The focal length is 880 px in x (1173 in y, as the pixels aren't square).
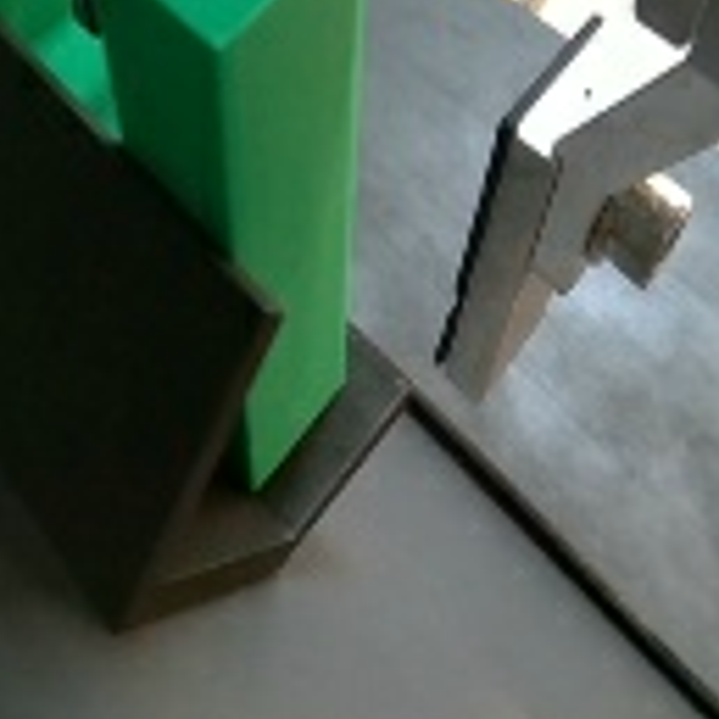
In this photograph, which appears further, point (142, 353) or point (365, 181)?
point (365, 181)

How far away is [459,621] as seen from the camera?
0.243 metres

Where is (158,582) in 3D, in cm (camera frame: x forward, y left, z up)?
(14.6, 3.4, -2.8)

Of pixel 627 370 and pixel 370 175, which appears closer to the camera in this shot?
pixel 627 370

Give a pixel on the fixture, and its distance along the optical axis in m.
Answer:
(64, 298), 0.147 m

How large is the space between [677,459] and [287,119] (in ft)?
0.903

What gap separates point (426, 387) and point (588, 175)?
26.6 centimetres

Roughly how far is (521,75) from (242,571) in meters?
0.334

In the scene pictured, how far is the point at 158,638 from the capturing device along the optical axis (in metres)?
0.148

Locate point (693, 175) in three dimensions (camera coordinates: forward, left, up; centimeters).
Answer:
(44.0, -15.7, 6.6)

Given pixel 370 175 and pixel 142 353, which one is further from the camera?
pixel 370 175

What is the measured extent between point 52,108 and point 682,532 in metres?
0.281

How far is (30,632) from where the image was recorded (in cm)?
12.7

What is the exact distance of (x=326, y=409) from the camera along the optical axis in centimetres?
20.5

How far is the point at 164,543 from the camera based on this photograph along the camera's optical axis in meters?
0.140

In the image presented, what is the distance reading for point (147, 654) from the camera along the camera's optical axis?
143mm

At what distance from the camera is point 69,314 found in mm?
146

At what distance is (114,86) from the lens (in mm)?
137
